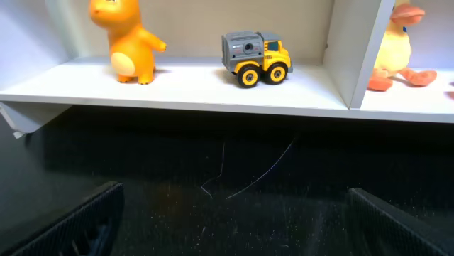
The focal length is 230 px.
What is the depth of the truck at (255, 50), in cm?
32.1
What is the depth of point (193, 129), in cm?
41.7
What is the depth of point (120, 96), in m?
0.331
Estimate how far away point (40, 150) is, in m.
0.384
